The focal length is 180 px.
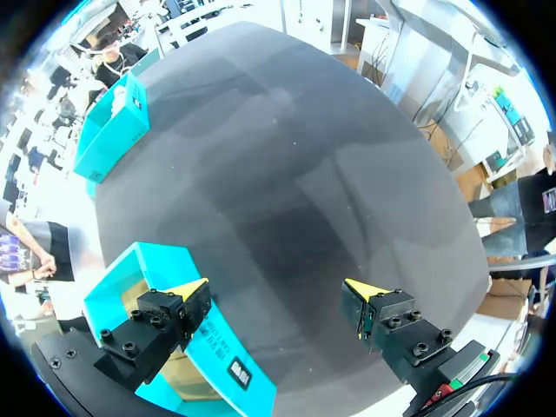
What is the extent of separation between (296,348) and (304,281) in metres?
0.141

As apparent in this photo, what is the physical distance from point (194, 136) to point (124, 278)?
0.372m

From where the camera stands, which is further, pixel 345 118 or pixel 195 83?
pixel 195 83

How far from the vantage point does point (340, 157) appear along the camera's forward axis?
1.155 feet

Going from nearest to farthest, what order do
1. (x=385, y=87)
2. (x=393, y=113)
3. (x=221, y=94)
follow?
1. (x=393, y=113)
2. (x=221, y=94)
3. (x=385, y=87)

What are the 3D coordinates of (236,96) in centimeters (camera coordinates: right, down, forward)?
(-10.8, -31.5, 42.1)

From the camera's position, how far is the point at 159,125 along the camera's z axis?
437 millimetres

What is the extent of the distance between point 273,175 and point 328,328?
31.8 cm

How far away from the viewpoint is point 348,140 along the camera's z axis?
0.359 m

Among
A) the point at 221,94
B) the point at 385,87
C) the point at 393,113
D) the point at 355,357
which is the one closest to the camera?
the point at 355,357

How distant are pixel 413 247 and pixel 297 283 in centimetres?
25.2

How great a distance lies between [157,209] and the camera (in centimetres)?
37.2

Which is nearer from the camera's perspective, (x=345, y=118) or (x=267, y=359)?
(x=267, y=359)

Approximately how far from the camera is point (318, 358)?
271 millimetres

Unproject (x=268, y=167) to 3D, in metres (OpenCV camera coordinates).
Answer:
(-0.015, -0.092, 0.363)

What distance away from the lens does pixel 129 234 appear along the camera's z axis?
0.370m

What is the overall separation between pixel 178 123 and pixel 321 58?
499mm

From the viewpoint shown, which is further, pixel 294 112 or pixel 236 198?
pixel 294 112

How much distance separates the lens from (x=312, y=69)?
42.3 cm

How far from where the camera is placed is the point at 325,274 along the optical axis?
309 mm

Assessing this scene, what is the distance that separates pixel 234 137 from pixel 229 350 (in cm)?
43.4

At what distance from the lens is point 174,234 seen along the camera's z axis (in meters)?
0.353

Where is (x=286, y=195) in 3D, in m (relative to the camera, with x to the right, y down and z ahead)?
(0.018, -0.033, 0.347)
